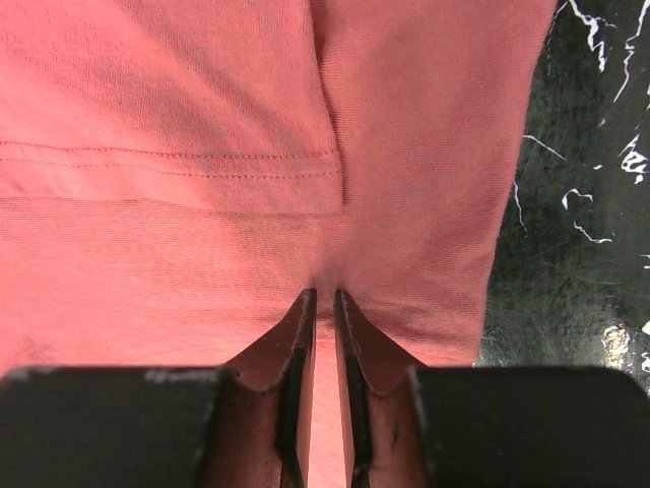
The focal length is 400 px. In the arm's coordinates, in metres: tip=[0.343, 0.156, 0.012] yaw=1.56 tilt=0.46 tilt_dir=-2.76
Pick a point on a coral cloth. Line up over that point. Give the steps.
Coral cloth: pixel (210, 158)
Where the gripper would land: (326, 293)
Error right in the picture ≈ -0.035 m
Error up in the picture ≈ 0.054 m
Picture right, in the arm's axes = (cos(yaw), sin(yaw)) = (cos(1.56), sin(1.56)) = (0.011, 1.000)
Picture up, in the arm's axes = (-sin(yaw), cos(yaw)) = (-1.000, 0.011)
Move = error right × picture right + error up × picture up = -0.035 × (0.011, 1.000) + 0.054 × (-1.000, 0.011) = (-0.054, -0.034) m
Target = tip + move = (0.343, 0.156) + (-0.054, -0.034) = (0.289, 0.122) m
Length of the move = √((-0.054)² + (-0.034)²) = 0.064 m
Lined up before the move (within 0.02 m)? 0.064 ≥ 0.02, so no
